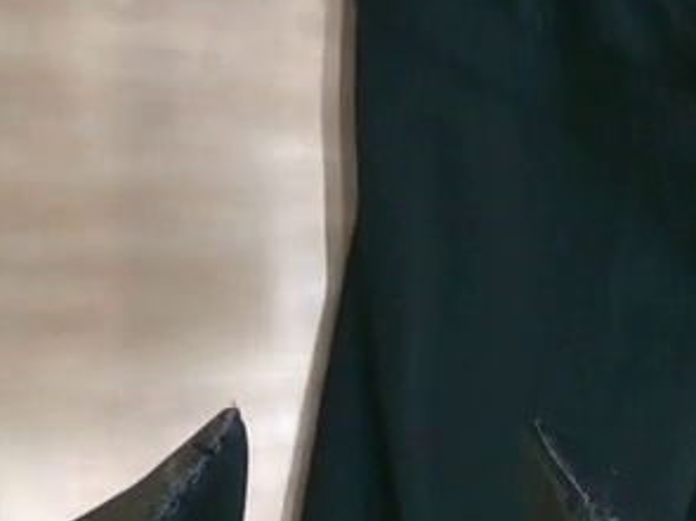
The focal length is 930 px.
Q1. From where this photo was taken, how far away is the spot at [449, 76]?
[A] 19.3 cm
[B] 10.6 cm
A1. A

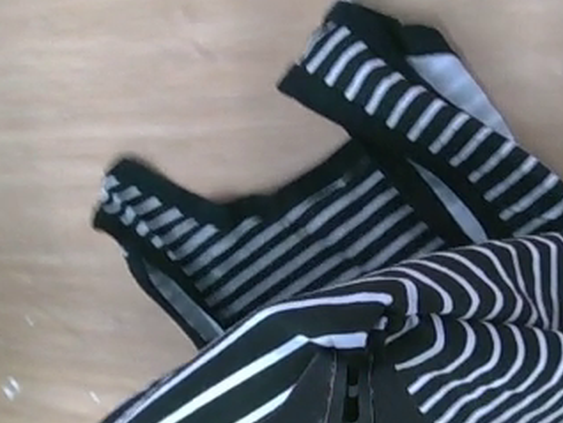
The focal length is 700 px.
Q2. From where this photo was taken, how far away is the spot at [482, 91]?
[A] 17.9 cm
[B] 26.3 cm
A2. B

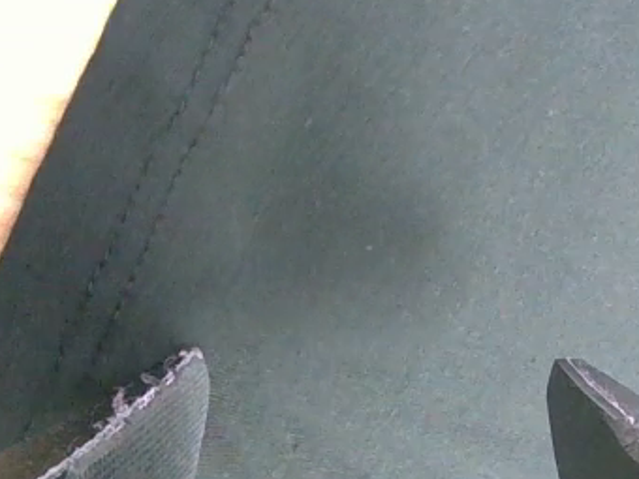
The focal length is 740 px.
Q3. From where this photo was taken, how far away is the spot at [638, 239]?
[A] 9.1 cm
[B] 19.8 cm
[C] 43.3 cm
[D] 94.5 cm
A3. B

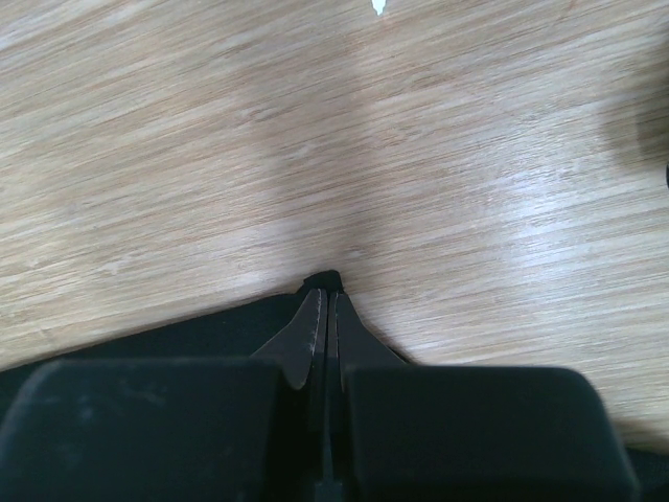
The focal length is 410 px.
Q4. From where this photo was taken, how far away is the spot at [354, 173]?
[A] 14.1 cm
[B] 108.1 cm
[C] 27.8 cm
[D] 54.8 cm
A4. A

